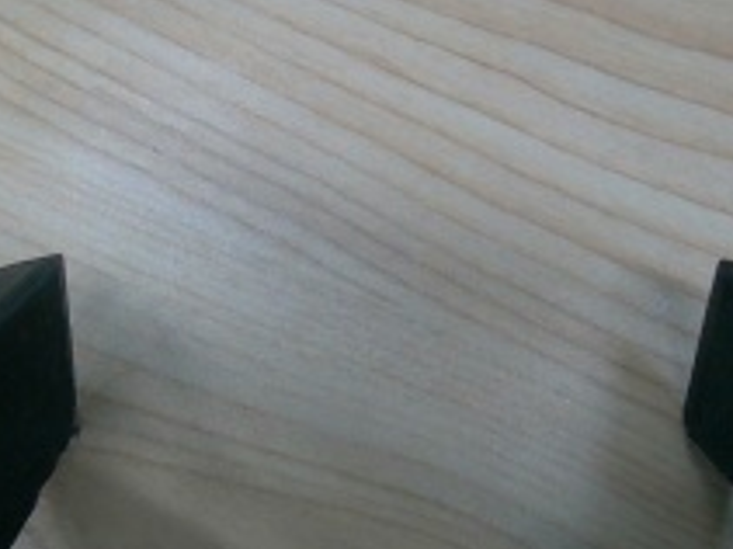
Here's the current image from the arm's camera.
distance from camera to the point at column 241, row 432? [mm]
About 100 mm from the camera.

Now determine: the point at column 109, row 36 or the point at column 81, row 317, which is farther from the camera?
Looks like the point at column 109, row 36.

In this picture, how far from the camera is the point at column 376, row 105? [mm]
It's about 125 mm away.

